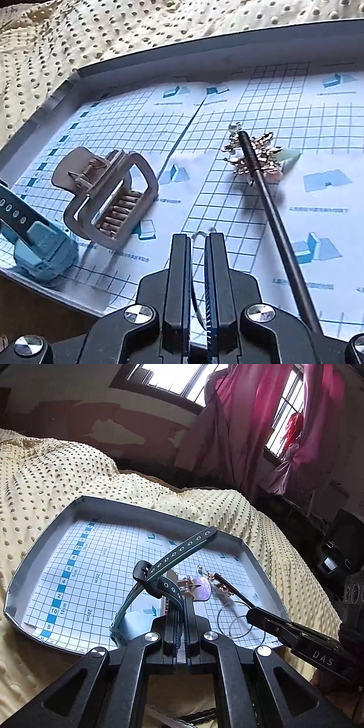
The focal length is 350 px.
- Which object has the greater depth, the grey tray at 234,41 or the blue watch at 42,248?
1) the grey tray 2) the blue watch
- 1
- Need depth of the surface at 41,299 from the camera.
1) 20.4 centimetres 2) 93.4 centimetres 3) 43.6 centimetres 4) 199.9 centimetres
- 1
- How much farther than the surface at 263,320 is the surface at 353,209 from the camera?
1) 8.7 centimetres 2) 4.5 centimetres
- 1
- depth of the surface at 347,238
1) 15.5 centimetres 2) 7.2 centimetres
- 1
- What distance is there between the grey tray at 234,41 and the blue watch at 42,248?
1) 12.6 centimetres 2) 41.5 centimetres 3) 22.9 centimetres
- 3
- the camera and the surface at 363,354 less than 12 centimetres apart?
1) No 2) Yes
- 2
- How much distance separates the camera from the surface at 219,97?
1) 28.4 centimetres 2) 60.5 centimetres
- 1
